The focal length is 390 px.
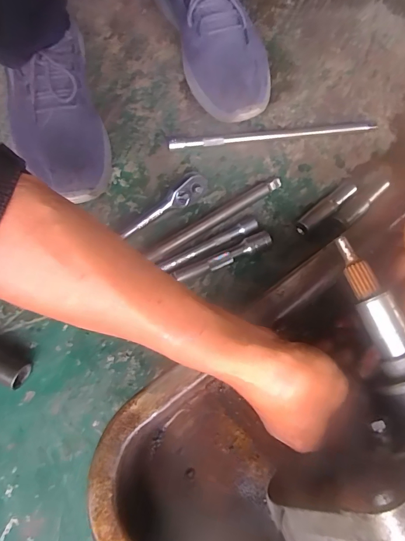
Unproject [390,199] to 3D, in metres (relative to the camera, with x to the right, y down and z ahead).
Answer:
(0.221, -0.083, 0.454)

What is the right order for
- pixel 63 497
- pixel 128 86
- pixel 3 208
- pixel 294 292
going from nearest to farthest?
pixel 3 208 → pixel 294 292 → pixel 63 497 → pixel 128 86

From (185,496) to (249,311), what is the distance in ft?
0.582

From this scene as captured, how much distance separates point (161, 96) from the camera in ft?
1.588

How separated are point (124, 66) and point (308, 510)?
1.675ft

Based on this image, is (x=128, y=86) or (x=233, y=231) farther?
(x=128, y=86)

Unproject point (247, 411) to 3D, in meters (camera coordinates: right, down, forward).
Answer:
(0.043, 0.136, 0.373)

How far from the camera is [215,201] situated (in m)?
0.443

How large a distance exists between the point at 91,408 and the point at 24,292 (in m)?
0.208

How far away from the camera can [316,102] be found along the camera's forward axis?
48.3 cm

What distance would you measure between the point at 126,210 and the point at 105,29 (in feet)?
0.866

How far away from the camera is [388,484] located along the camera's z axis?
21.2cm

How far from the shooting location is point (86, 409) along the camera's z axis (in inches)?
14.46

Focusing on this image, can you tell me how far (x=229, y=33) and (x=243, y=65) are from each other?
39mm

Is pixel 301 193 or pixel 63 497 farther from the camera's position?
pixel 301 193

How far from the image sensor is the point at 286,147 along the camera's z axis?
46.3 centimetres

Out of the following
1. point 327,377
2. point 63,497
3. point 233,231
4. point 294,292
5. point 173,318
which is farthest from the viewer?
point 233,231

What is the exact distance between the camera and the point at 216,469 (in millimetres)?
353

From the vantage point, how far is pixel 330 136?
466 millimetres

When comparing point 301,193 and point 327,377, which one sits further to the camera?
point 301,193

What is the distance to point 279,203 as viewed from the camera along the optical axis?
445 mm

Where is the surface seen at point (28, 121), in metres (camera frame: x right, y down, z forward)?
(-0.181, -0.156, 0.403)

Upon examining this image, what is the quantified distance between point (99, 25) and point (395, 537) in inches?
23.73
